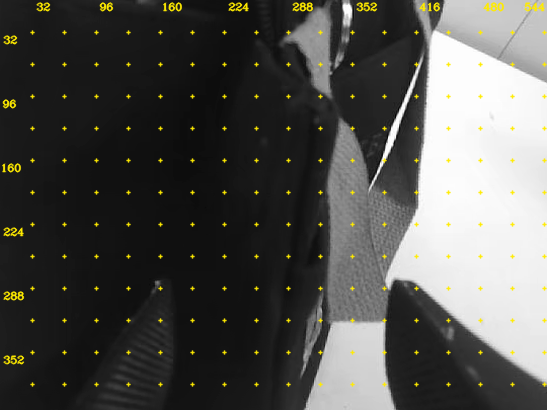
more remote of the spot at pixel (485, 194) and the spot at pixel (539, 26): the spot at pixel (539, 26)
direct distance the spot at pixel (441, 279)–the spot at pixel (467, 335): 26.2 centimeters
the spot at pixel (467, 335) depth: 9.2 centimeters
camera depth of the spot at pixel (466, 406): 7.5 centimeters
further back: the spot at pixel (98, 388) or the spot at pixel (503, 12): the spot at pixel (503, 12)
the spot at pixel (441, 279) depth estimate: 34.0 centimeters
